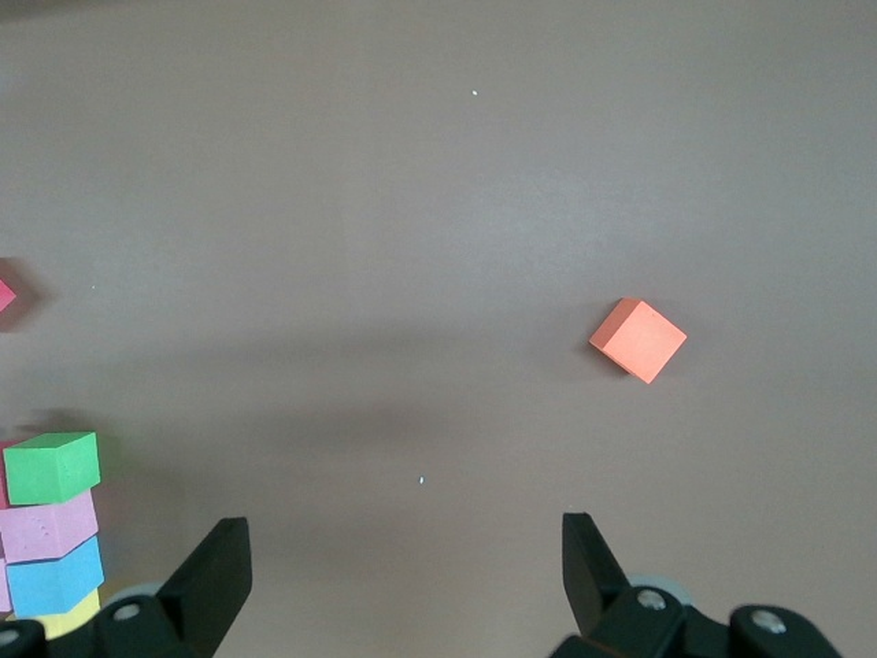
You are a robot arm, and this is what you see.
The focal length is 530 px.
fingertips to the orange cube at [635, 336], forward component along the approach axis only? ~37 centimeters
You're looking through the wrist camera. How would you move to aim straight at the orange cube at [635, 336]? 21 centimeters to the right and 1 centimeter up
